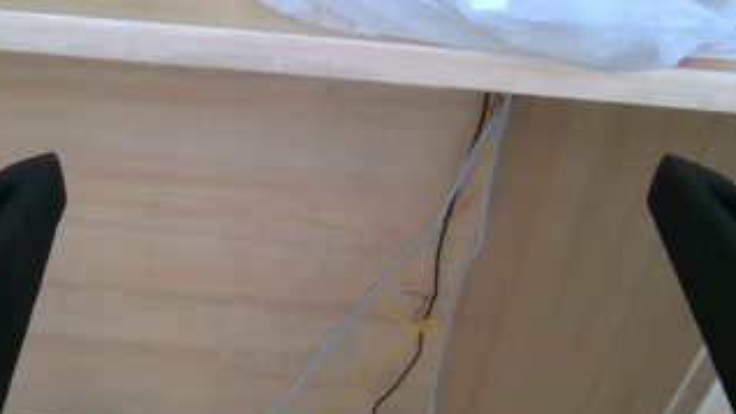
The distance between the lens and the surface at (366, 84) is 89.6 cm.
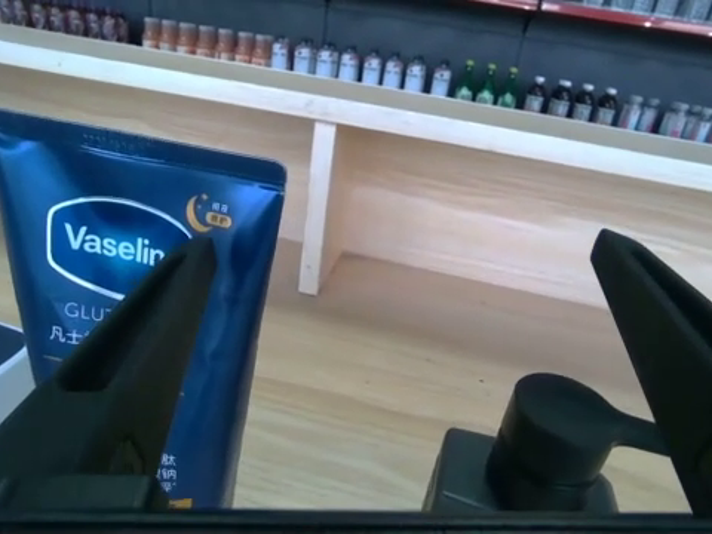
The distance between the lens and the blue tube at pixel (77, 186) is 13.4 cm.
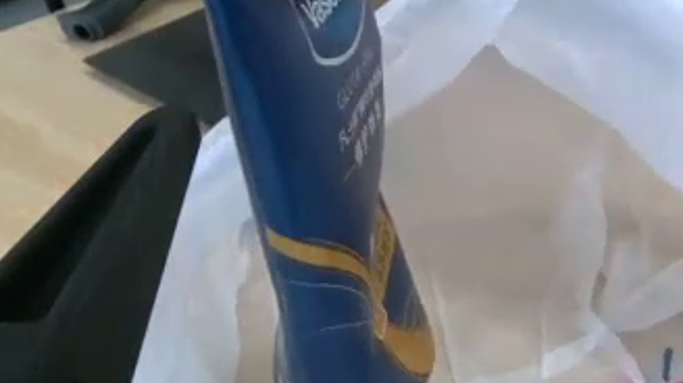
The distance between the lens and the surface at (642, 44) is 19.2 cm.
